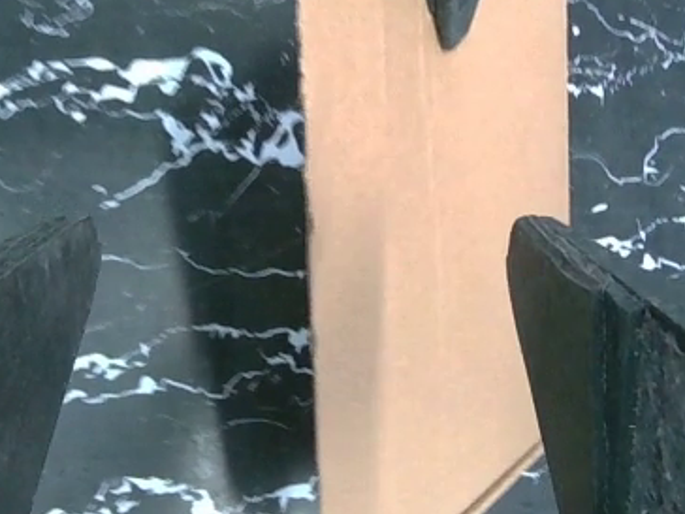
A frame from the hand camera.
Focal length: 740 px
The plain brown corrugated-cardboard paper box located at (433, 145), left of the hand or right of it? right
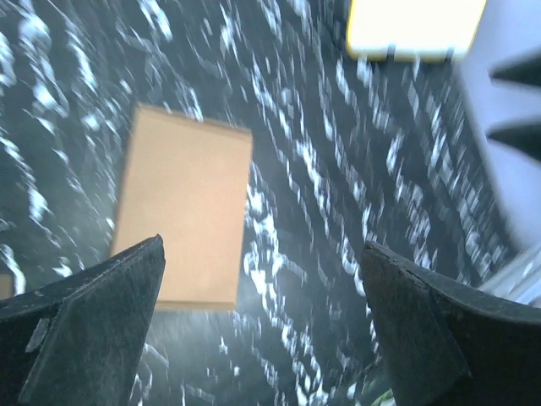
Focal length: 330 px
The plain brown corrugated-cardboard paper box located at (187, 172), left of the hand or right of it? left
